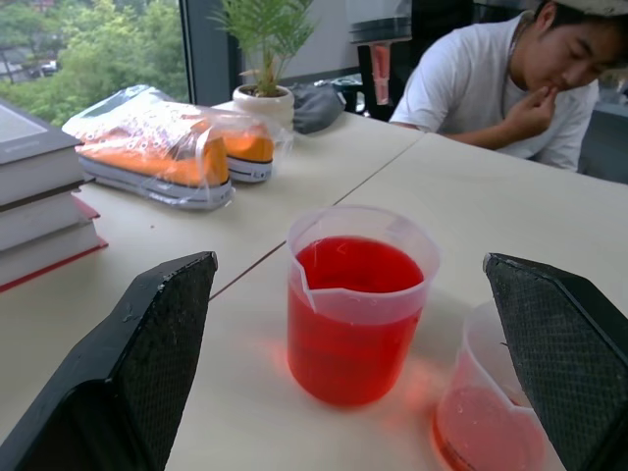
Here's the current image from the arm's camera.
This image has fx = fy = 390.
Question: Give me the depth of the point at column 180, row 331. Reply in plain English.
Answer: Close to 76 mm.

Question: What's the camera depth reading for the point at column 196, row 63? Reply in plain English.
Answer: It's roughly 1087 mm from the lens.

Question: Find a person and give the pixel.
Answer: column 510, row 79

